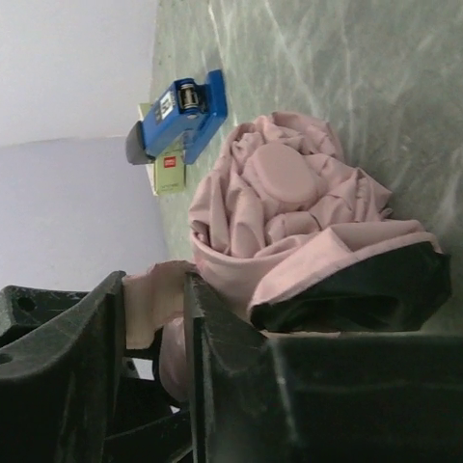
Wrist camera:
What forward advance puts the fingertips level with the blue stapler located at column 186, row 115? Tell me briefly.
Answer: 0.154 m forward.
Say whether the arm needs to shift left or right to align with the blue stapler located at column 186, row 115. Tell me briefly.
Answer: It's right for the blue stapler located at column 186, row 115.
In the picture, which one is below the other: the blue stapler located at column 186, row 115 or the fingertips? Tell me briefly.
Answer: The fingertips appear below the blue stapler located at column 186, row 115 in the picture.
